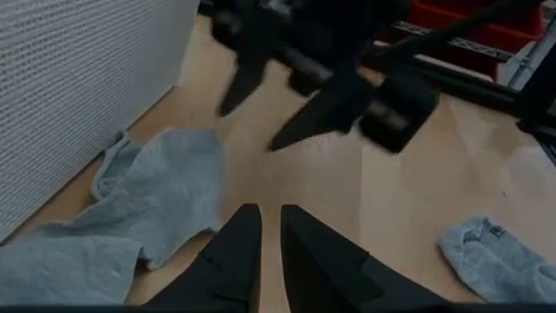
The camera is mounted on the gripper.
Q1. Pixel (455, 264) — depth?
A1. 12.1 inches

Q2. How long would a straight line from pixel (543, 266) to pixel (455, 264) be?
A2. 2.3 inches

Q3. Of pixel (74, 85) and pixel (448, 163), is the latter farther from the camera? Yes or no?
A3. yes

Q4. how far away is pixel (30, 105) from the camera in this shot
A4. 7.2 inches

